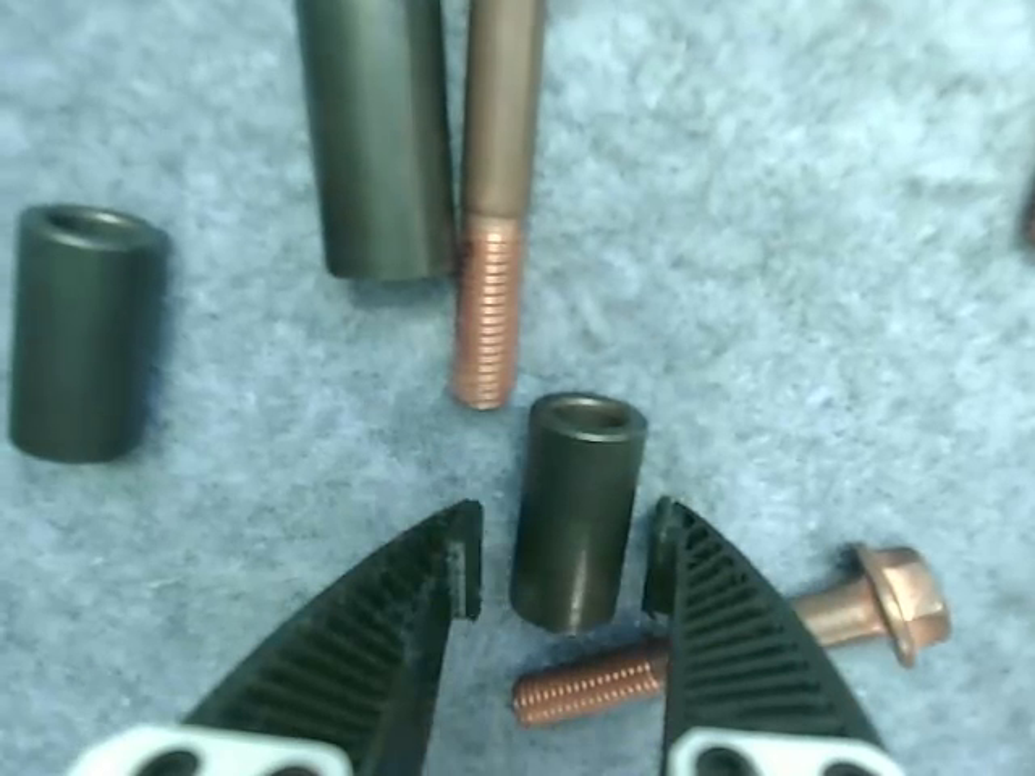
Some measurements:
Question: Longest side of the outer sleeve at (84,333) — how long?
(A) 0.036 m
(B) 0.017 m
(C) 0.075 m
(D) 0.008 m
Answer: A

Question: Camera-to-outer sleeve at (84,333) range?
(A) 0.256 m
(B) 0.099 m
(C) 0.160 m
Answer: B

